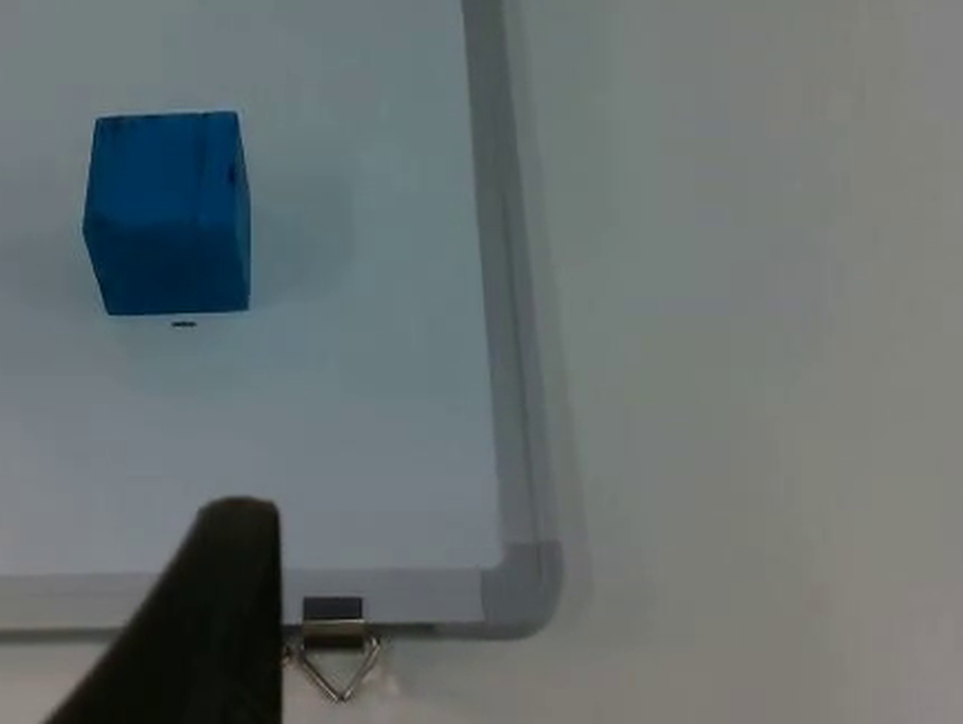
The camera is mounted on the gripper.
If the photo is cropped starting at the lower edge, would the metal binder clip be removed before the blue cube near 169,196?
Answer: Yes.
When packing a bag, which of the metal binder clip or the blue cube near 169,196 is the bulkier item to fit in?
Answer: The blue cube.
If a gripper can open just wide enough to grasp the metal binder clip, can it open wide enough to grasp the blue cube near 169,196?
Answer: No.
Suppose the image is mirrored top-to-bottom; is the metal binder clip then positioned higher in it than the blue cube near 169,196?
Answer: Yes.
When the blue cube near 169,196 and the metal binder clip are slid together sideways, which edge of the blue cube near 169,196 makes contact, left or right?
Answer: Right.
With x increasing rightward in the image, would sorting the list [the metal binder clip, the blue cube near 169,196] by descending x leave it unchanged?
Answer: Yes.
